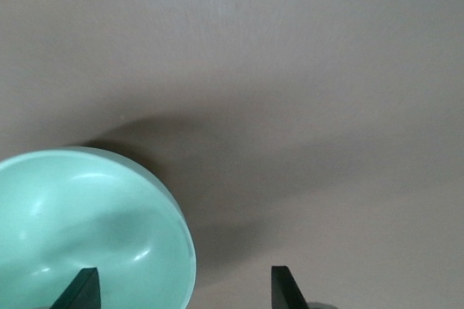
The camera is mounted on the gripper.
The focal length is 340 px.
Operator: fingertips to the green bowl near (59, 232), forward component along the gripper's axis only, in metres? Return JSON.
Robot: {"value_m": 0.061}
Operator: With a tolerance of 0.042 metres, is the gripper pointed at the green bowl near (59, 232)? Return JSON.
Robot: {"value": false}
